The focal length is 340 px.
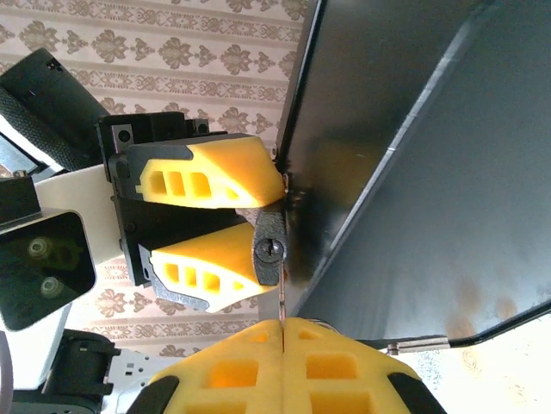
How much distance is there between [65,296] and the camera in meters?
0.149

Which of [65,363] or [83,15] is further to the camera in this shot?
[83,15]

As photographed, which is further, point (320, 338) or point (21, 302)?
point (21, 302)

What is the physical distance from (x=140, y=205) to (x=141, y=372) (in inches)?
13.83

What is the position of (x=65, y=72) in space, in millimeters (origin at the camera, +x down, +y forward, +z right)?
(-86, 214, -137)

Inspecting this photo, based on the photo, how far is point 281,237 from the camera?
4.94 inches

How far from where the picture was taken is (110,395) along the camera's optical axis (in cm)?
40.0

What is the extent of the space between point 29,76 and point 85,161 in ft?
0.184

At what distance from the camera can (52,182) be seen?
0.157 m

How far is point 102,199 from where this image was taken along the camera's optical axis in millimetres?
178

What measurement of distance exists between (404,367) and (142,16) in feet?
2.804

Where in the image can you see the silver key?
(281, 297)

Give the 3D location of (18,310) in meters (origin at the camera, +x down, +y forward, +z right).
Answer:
(0.041, 0.131, -0.102)

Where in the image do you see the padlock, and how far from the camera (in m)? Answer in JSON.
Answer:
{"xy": [269, 231], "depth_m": 0.125}

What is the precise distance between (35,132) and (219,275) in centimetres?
15.7

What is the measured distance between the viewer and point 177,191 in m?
0.145

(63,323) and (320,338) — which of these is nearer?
(320,338)

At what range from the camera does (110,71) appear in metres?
0.720

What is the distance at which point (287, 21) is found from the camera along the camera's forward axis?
78.9 cm
